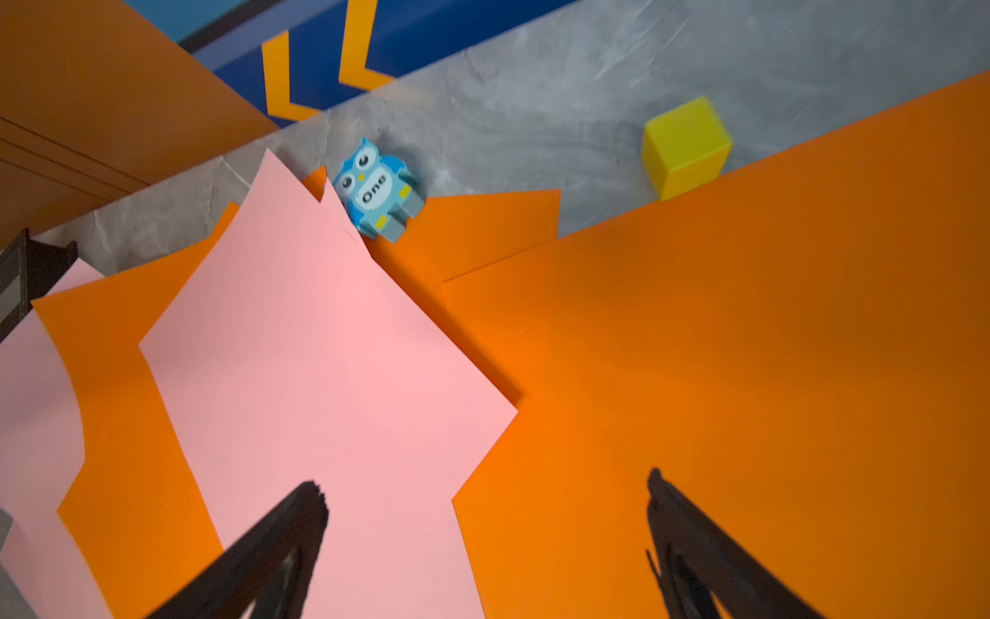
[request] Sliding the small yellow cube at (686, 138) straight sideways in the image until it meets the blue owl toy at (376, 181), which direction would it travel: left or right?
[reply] Left
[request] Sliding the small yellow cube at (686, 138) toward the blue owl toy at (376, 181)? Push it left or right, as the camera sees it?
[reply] Left
